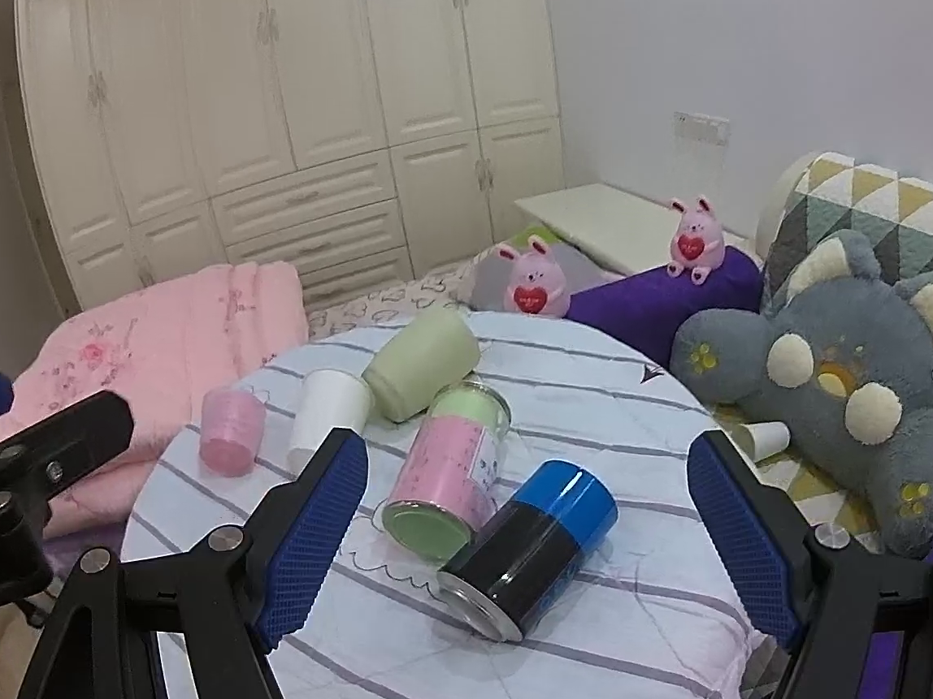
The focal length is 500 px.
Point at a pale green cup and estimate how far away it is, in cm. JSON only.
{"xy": [423, 364], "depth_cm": 45.5}
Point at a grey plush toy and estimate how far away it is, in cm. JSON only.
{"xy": [844, 385], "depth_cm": 65.8}
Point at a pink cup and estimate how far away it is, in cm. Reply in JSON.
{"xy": [232, 429], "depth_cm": 39.5}
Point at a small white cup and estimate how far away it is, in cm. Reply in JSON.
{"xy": [766, 439], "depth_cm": 74.0}
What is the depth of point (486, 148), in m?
2.125
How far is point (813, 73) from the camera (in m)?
0.939
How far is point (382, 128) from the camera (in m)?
1.918
